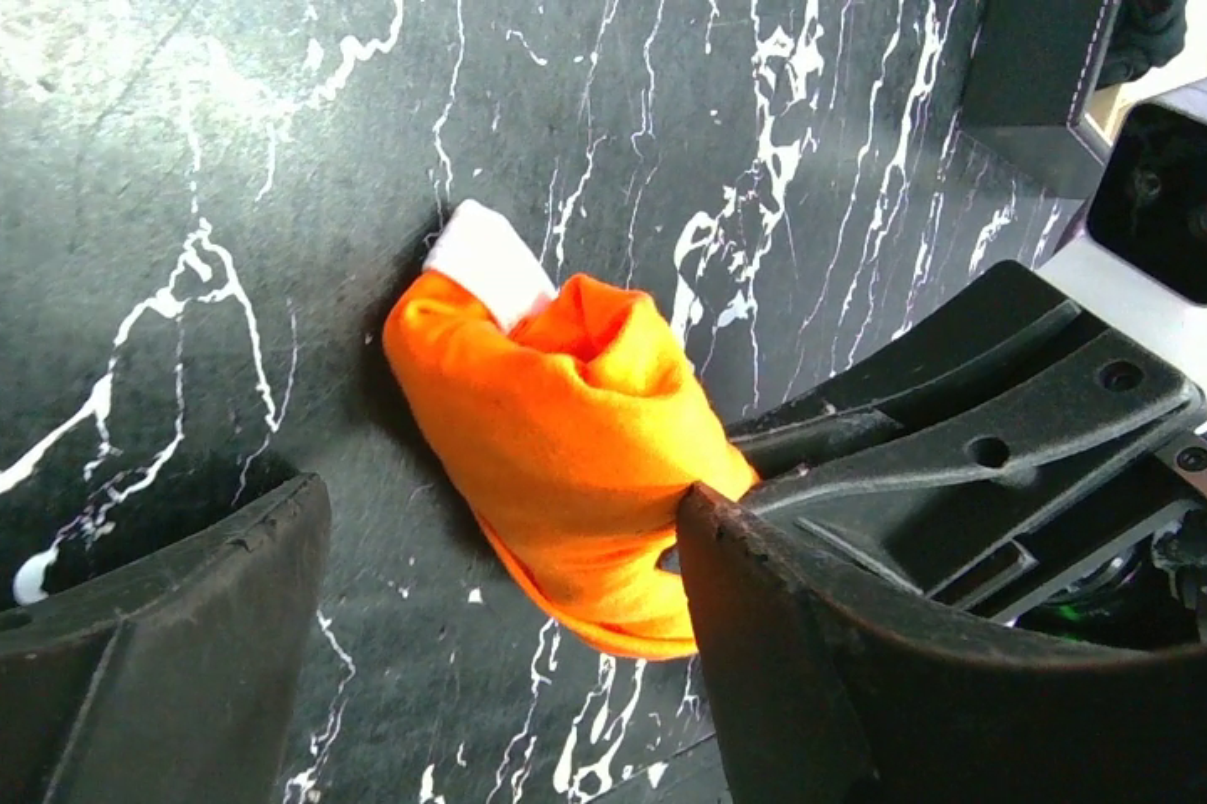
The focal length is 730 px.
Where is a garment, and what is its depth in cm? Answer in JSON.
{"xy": [567, 419], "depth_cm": 13.9}
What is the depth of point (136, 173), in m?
0.115
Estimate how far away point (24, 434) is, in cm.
11.4
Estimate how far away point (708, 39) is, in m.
0.201
